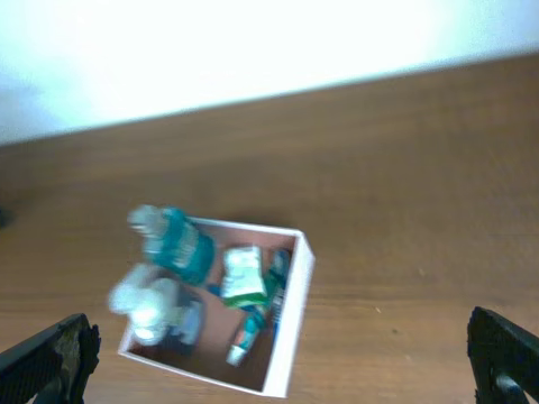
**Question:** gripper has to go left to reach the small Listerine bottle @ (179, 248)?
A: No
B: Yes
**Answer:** B

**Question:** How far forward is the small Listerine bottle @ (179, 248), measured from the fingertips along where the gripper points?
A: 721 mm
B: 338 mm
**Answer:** B

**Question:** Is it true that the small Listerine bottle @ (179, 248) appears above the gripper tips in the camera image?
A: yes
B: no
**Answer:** A

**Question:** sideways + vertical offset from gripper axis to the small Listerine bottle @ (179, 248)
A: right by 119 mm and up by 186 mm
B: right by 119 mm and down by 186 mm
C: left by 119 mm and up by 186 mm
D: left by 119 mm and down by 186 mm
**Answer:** D

